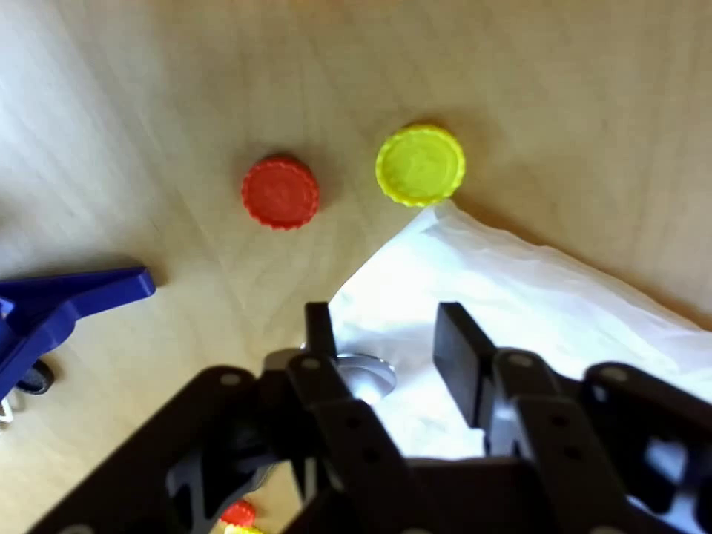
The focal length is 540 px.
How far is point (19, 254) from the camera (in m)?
0.283
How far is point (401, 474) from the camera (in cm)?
8.3
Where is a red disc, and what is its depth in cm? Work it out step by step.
Pixel: (281, 193)
Endpoints: (241, 193), (320, 193)
Size in pixels = 320 - 241 = 79 px
Real size ≈ 3.2 cm
Distance from the camera = focal length * real size / size in pixels = 540 * 3.2 / 79 = 21.9 cm
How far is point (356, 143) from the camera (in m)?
0.207
